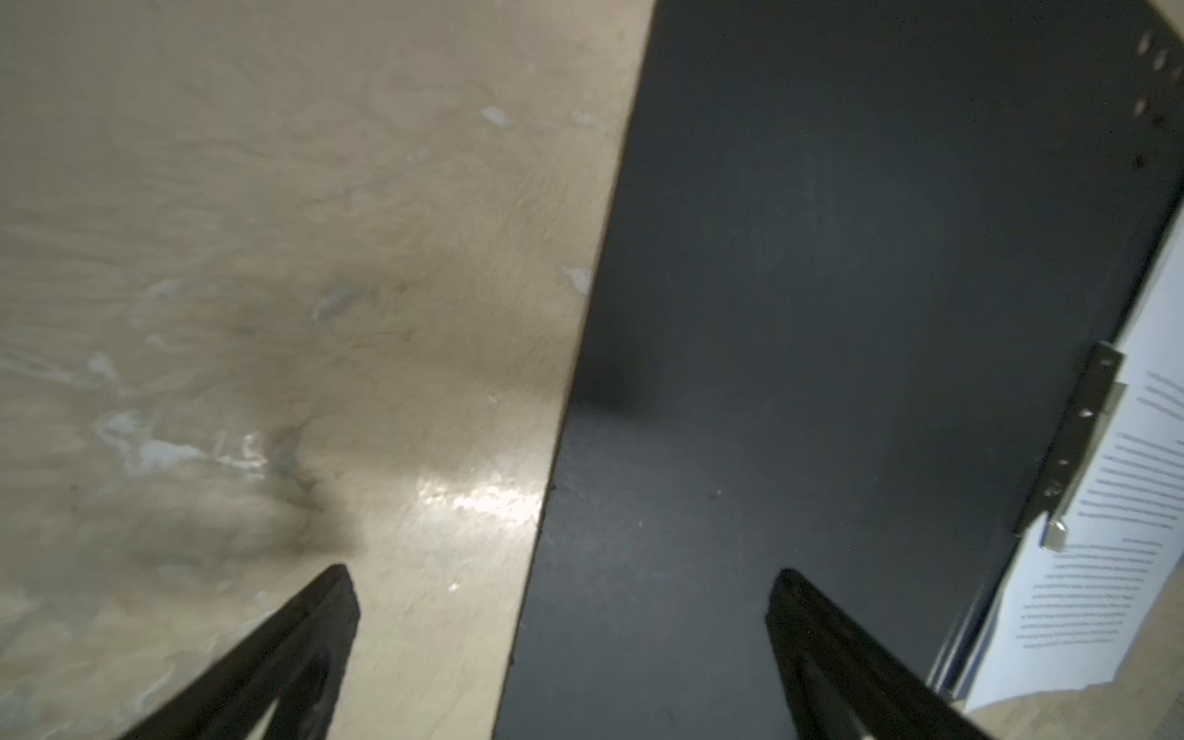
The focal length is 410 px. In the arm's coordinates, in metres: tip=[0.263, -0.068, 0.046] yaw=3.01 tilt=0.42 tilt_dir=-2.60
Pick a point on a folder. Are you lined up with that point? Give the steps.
Folder: pixel (833, 321)
Where the gripper would land: (539, 529)
Error right in the image ~ 0.099 m
Error up in the image ~ 0.053 m
Image right, in the arm's axes = (cos(yaw), sin(yaw)) = (cos(3.01), sin(3.01)) = (-0.991, 0.131)
Image up, in the arm's axes = (-sin(yaw), cos(yaw)) = (-0.131, -0.991)
Move = error right * image right + error up * image up = 0.099 * (-0.991, 0.131) + 0.053 * (-0.131, -0.991) = (-0.105, -0.040) m
Target = tip + move = (0.263, -0.068) + (-0.105, -0.040) = (0.158, -0.108) m
Length of the move = sqrt((-0.105)**2 + (-0.040)**2) = 0.112 m
Lined up (within 0.02 m)? 0.112 >= 0.02, so no
